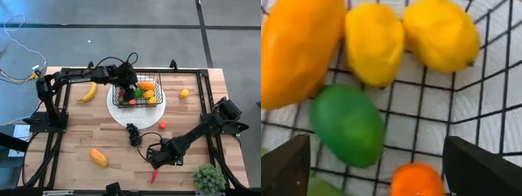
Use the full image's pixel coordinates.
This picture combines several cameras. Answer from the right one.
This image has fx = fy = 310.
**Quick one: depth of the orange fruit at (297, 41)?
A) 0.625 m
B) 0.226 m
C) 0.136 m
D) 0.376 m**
B

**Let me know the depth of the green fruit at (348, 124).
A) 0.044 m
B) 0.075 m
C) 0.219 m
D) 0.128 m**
C

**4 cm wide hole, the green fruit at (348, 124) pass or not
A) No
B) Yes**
A

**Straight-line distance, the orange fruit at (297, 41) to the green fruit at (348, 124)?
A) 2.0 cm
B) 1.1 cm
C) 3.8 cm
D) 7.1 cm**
D

